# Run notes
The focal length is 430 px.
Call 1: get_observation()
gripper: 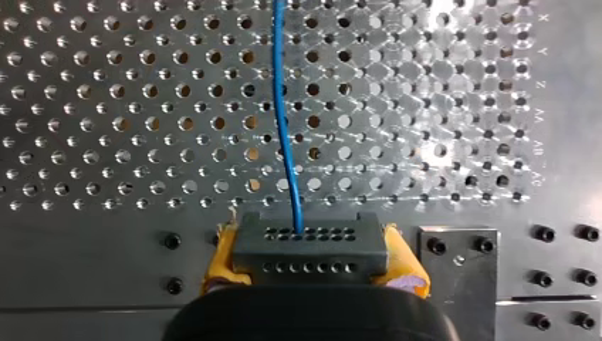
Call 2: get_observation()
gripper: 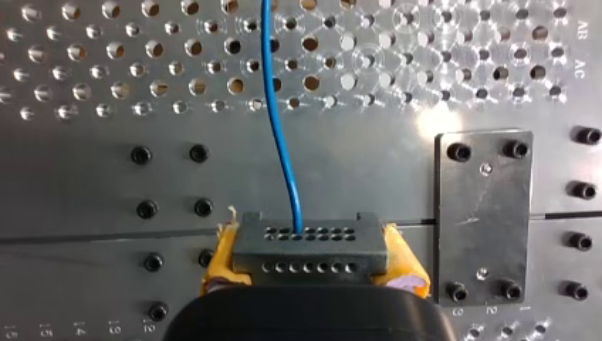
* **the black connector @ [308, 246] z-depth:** 11 centimetres
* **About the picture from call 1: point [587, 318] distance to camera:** 28 centimetres
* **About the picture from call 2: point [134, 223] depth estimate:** 24 centimetres
